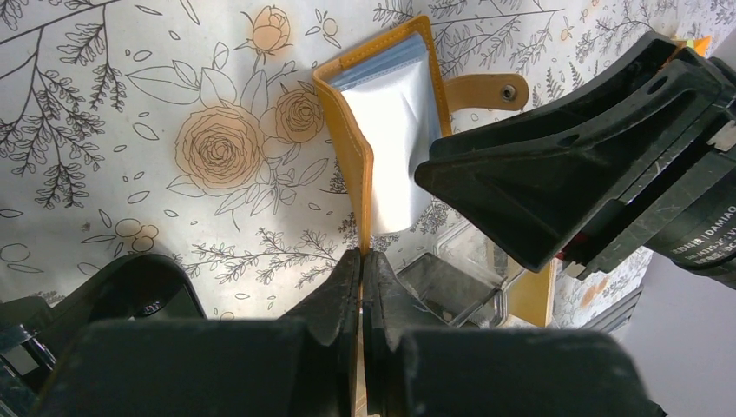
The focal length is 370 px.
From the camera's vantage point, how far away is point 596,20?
30.1 centimetres

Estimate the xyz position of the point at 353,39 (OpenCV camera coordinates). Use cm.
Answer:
(-0.8, -8.6, 18.6)

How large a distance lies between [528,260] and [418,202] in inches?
2.76

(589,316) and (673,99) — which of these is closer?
(673,99)

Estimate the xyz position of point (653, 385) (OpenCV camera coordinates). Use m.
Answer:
(0.567, 0.346, 0.739)

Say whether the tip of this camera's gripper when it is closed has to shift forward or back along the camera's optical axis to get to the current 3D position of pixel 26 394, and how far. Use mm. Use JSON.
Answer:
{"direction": "back", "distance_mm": 35}

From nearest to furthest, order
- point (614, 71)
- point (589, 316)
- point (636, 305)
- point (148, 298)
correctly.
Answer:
1. point (148, 298)
2. point (614, 71)
3. point (589, 316)
4. point (636, 305)

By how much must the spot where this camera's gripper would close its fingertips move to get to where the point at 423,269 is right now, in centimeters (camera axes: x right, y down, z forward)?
(4.1, 2.3, 12.2)

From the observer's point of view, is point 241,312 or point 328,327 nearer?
point 328,327

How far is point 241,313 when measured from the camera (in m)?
0.207

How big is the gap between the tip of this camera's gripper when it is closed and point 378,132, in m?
0.071

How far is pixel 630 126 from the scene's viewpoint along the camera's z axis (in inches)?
5.29

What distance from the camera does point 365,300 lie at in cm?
9.2

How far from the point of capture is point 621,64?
6.72 inches

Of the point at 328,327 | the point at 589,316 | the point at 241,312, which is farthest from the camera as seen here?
the point at 589,316

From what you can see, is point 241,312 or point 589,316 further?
point 589,316

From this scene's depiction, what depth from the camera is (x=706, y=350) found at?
0.655 m

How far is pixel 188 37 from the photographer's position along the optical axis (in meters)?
0.145

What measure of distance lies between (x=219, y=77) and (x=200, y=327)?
14.9 cm

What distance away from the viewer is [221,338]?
3.2 cm

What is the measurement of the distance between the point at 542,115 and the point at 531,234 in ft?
0.201

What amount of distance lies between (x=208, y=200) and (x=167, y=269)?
3.5 centimetres

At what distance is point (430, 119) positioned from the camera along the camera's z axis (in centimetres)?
20.9

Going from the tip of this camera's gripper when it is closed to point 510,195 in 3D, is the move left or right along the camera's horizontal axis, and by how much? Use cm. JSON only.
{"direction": "right", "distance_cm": 7.0}

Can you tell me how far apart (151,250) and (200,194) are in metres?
0.033

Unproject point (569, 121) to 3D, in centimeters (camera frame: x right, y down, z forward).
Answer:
(10.0, -4.6, 18.6)

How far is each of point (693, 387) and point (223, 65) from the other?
0.925 metres
